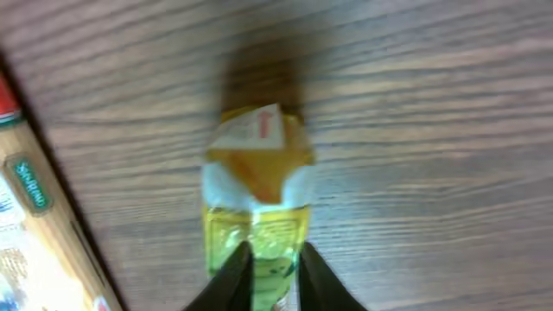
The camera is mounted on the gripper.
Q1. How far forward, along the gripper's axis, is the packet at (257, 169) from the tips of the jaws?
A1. 0.010 meters

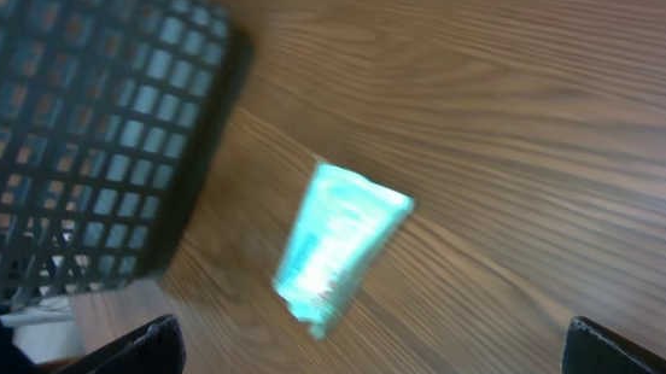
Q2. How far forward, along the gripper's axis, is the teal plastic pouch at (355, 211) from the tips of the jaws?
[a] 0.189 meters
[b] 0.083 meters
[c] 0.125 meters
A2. a

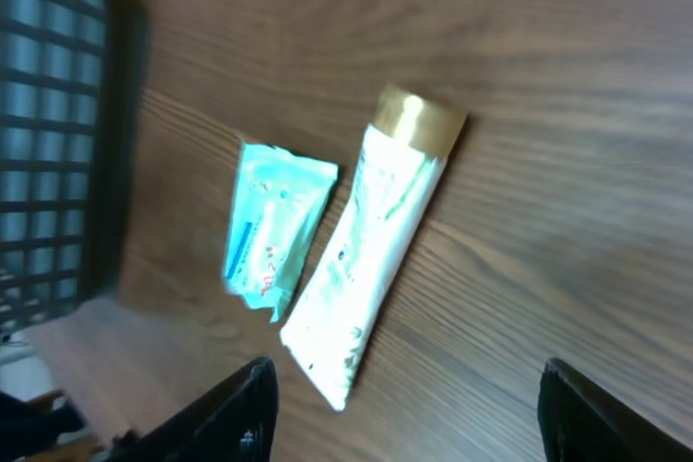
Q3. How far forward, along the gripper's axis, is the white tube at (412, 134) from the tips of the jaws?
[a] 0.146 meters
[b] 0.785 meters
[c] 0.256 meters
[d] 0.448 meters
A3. a

